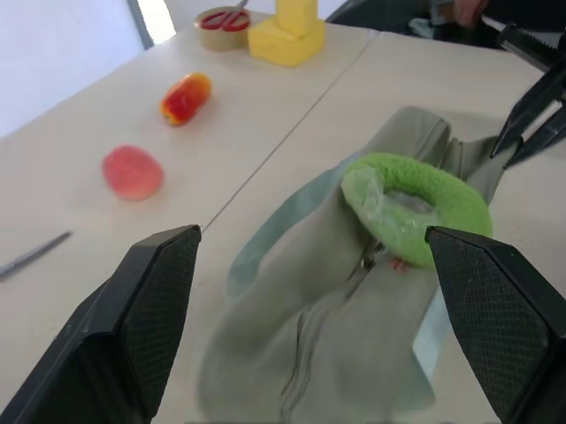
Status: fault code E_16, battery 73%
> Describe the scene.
A grey fabric bag with a fuzzy green ring-shaped item on it lies on a pale table, between two dark gripper fingers. Another dark gripper reaches in from the upper right. Blurry items, including a pinkish-red round object, a red and yellow object and a yellow block-like object, are further back.
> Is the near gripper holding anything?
No, its two fingers are apart and don't appear to be holding anything.
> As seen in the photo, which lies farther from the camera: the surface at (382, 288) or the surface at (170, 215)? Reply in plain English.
The surface at (170, 215), I'd say.
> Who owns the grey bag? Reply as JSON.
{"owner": null, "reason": "can't tell from the photo"}
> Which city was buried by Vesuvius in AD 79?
Pompeii (along with Herculaneum)
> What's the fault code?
E_16
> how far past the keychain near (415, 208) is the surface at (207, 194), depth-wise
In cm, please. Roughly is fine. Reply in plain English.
Estimated 21 cm.
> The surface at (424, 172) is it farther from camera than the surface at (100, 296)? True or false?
true
